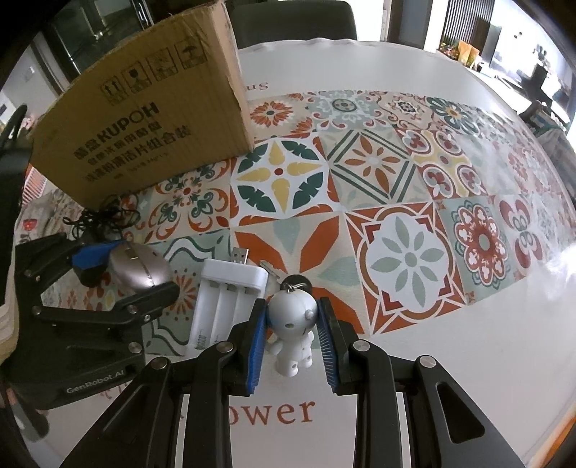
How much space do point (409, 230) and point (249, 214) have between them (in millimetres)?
133

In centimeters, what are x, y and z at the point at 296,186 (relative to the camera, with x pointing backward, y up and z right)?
(-18.6, 5.3, 0.4)

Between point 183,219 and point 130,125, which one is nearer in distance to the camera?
point 130,125

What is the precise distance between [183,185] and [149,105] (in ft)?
0.31

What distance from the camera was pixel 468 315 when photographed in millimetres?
133

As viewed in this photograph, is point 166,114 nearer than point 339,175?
Yes

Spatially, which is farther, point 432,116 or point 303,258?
point 432,116

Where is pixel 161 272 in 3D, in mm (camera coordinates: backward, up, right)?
(-137, -17, -91)

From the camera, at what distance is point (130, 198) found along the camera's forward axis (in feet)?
0.67

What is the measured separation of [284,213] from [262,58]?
0.37 metres

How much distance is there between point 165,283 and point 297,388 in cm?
11.6

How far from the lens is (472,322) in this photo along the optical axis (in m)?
0.13

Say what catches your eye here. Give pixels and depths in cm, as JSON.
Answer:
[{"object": "box", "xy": [143, 126], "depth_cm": 13.1}, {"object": "white robot figurine keychain", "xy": [293, 324], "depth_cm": 10.1}, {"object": "tiled cloth", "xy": [413, 179], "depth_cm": 18.1}, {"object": "mouse", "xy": [138, 268], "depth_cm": 12.8}]

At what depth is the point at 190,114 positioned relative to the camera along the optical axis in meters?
0.14

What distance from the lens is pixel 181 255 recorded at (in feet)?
0.56

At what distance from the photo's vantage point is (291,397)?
127mm

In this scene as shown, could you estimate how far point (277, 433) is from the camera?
0.385 feet

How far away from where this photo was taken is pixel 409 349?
0.13m
